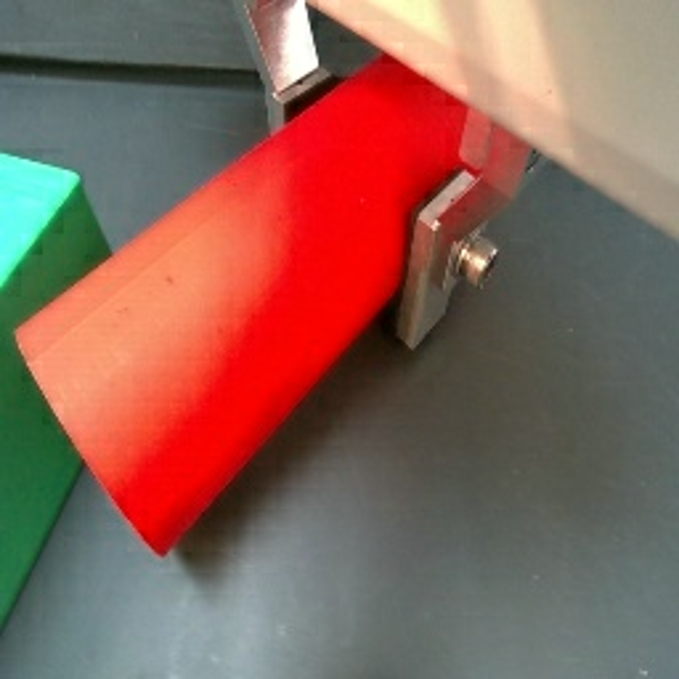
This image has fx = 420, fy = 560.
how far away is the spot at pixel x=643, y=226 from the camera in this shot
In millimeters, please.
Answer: 170
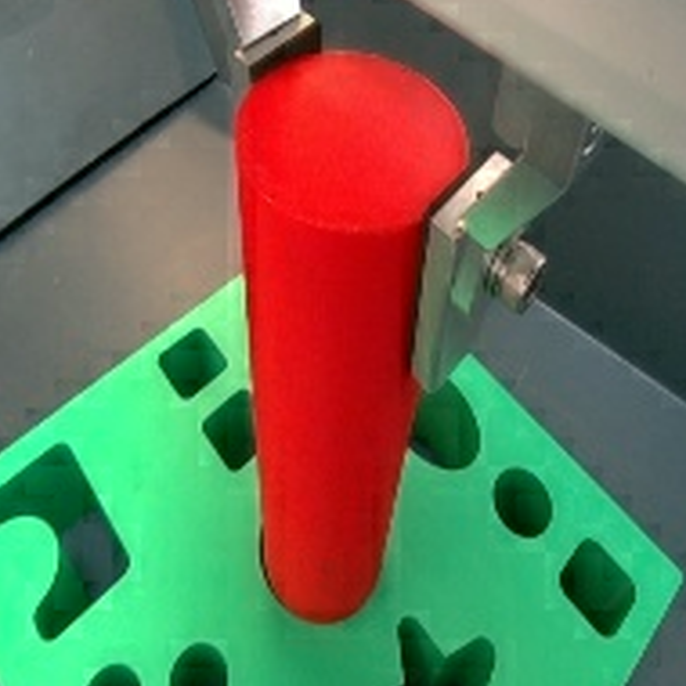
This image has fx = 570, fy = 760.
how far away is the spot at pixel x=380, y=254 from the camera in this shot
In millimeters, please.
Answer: 109
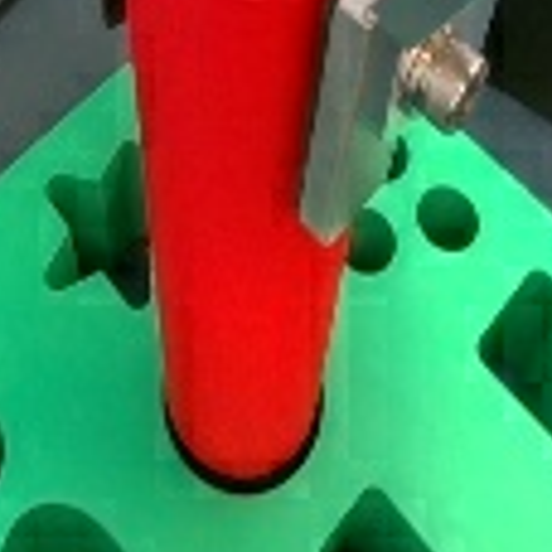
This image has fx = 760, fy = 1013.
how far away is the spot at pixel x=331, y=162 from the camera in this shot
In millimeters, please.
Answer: 126
